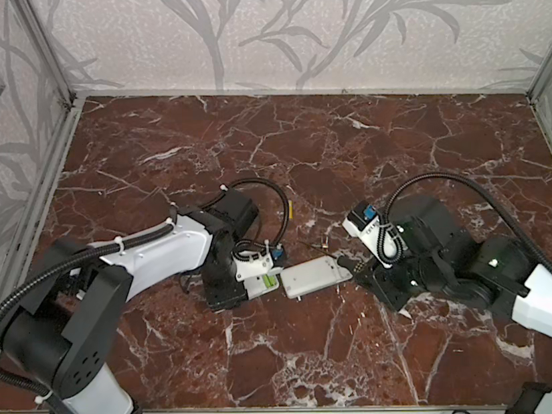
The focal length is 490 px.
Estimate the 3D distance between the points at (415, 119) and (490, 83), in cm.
25.0
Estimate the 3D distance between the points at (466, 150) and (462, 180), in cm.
53.3
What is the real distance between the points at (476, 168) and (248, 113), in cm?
54.6
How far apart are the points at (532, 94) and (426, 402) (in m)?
0.83
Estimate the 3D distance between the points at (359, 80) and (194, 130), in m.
0.44
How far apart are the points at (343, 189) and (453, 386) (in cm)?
42.0
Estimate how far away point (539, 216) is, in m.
1.03
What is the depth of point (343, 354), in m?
0.85
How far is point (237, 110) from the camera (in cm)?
122.2
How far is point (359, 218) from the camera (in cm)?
69.1
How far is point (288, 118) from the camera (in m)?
1.20
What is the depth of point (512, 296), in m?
0.52
